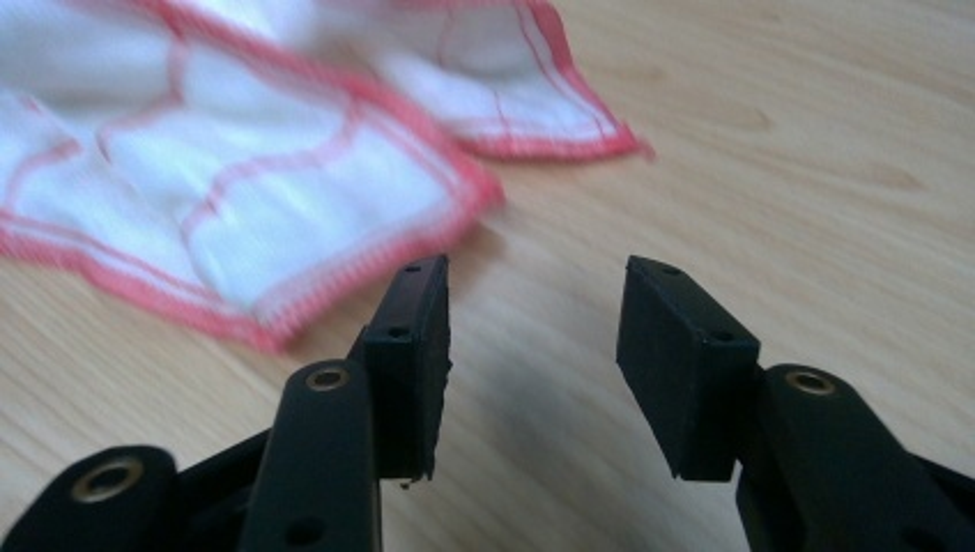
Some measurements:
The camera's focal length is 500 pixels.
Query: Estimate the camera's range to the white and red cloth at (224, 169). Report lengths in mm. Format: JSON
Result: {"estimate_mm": 156}
